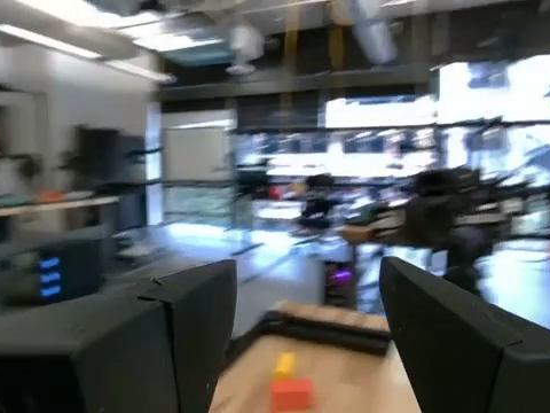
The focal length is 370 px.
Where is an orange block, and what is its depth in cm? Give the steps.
Pixel: (290, 390)
Endpoints: (272, 397), (312, 393)
Span in the image = √((312 − 272)² + (397 − 393)²) = 40 px
Actual span ≈ 5.7 cm
Distance = focal length × actual span / span in the image = 370 × 5.7 / 40 = 52.7 cm
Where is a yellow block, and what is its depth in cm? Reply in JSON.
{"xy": [285, 361], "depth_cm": 61.3}
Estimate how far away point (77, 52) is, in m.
4.24
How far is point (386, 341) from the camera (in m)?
0.71
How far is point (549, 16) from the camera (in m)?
3.87
